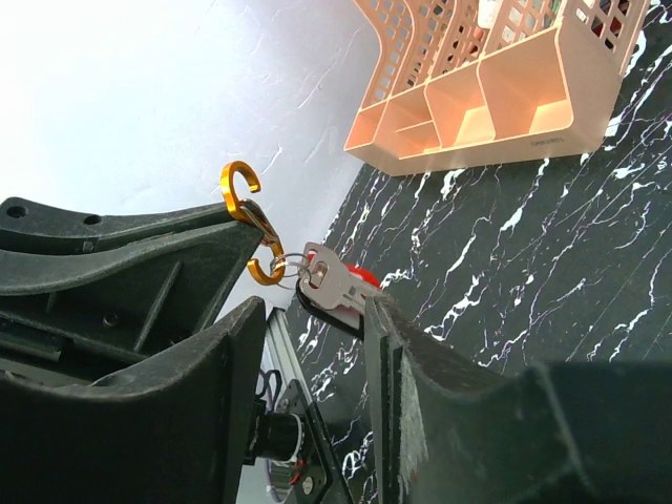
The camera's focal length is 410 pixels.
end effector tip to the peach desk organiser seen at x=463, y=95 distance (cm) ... 38.9
